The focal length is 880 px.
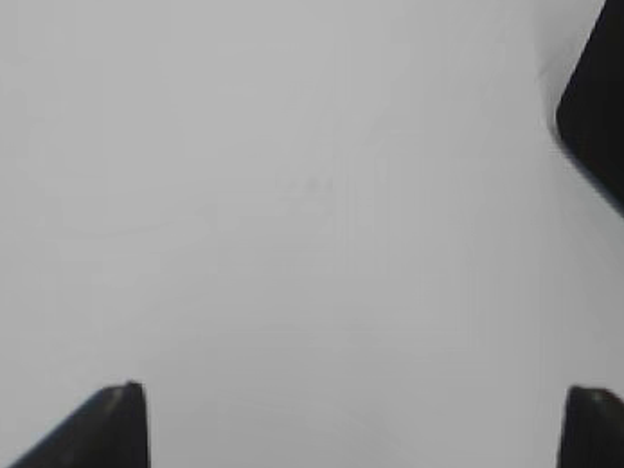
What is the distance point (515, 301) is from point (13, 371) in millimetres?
227

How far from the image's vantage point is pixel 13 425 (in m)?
0.38

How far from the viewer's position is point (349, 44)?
54.7 cm

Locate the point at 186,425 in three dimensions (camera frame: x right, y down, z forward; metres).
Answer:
(-0.052, 0.080, 0.371)

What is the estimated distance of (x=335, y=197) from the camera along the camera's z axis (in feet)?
1.50

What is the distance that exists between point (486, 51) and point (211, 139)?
0.18m

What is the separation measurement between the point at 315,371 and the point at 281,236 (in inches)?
3.21

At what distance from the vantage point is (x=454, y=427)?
0.36 metres

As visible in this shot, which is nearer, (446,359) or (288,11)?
(446,359)

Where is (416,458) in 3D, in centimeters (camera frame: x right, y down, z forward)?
(4.2, 9.0, 35.6)

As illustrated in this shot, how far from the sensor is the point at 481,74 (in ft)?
1.71

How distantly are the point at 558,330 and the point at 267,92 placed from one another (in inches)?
8.82

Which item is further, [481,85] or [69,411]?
[481,85]

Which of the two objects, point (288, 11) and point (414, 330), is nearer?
point (414, 330)

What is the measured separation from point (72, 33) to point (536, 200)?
1.022ft

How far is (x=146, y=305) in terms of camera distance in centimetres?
41.5

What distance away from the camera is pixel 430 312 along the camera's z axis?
40.5 cm

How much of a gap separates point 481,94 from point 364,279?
0.511 ft

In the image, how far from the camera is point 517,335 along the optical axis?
1.293ft

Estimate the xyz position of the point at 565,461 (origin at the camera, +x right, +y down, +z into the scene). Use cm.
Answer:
(3.3, 2.9, 11.4)

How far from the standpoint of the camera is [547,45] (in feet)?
1.77
